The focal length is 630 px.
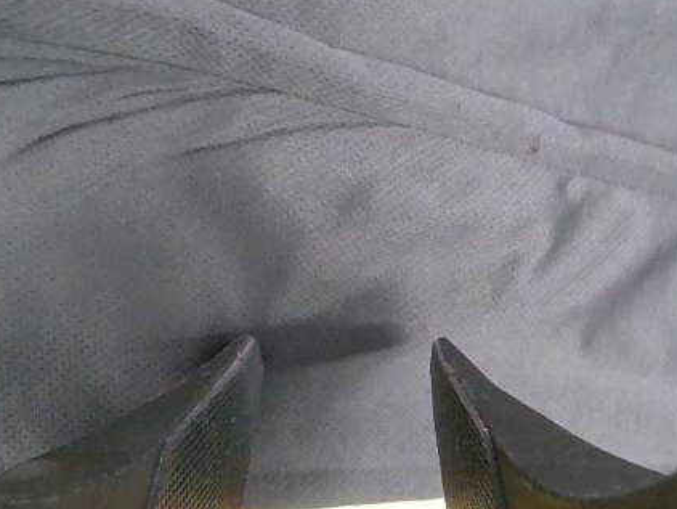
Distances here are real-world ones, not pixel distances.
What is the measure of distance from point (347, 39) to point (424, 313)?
72 mm

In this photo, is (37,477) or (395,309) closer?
(37,477)

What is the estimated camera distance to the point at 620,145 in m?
0.174

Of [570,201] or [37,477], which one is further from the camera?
[570,201]

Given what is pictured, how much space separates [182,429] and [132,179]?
6.2 cm

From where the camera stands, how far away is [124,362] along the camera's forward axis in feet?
0.465

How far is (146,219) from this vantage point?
0.447 ft

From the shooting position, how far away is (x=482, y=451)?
0.272 ft

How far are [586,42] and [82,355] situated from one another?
0.145 m

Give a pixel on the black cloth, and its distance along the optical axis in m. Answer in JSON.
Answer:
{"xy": [413, 121], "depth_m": 0.151}

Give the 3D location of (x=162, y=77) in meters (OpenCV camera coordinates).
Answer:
(-0.035, -0.036, 0.130)

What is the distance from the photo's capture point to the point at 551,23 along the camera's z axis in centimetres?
15.6

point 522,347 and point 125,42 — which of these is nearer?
point 125,42

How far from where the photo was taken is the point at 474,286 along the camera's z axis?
0.556 feet

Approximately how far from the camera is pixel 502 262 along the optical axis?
17.1 cm

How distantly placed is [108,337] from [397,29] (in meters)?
0.094

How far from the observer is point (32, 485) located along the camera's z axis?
0.066 m

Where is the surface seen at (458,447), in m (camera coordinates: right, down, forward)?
(0.020, 0.032, 0.103)
